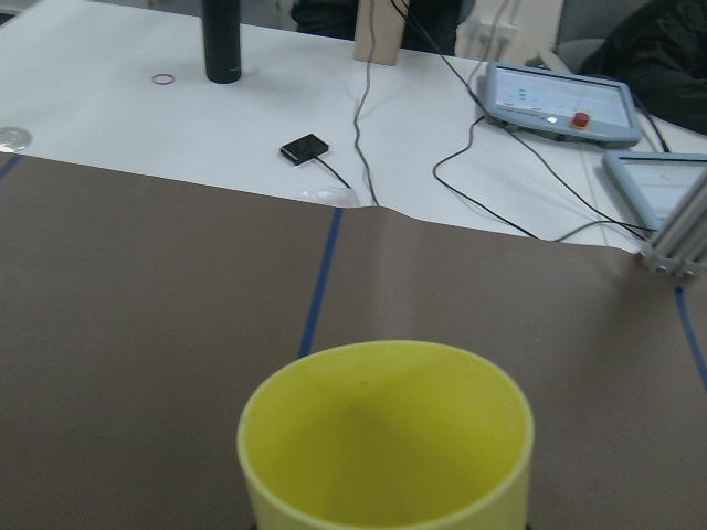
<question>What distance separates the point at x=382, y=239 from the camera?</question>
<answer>approximately 56 cm</answer>
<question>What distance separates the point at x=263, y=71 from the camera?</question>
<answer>approximately 89 cm</answer>
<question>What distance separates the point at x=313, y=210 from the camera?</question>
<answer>approximately 58 cm</answer>
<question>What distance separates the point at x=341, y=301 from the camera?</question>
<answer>approximately 49 cm</answer>
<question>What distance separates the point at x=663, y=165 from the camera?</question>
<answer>approximately 82 cm</answer>
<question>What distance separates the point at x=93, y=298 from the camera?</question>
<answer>approximately 45 cm</answer>
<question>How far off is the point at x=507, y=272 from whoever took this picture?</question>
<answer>approximately 56 cm</answer>
